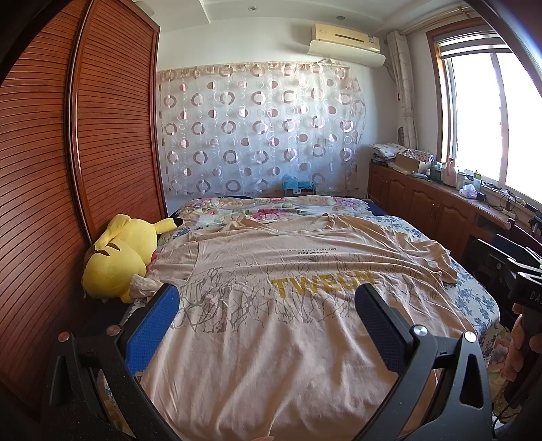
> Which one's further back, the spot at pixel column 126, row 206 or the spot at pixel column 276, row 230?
The spot at pixel column 126, row 206.
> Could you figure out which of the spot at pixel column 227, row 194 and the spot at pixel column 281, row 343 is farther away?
The spot at pixel column 227, row 194.
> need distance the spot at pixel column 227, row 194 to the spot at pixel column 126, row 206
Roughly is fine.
~138 cm.
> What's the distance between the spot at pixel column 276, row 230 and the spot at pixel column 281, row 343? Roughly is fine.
~30 cm.
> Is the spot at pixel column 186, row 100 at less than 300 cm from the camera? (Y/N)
Y.
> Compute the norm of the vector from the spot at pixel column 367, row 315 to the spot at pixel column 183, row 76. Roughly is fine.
~237 cm.
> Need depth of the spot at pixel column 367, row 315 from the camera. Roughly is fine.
~9 cm.
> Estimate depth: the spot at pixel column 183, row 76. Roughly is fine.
~160 cm.
